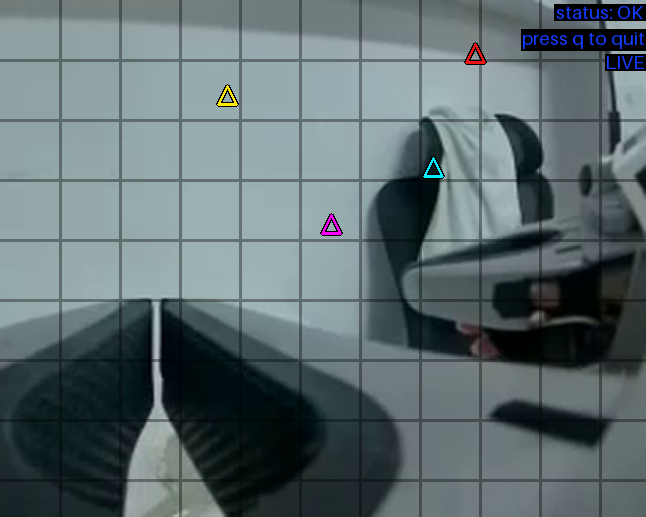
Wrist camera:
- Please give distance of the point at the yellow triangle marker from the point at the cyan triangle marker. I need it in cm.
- Somewhere around 50.2 cm.
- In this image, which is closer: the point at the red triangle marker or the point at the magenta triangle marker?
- I'd say the point at the magenta triangle marker.
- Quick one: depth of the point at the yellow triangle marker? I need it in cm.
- The point at the yellow triangle marker sits about 66.0 cm away.
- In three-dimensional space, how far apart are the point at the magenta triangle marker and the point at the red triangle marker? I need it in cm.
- It's about 73.6 cm.
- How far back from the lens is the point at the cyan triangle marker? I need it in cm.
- The depth is 90.5 cm.
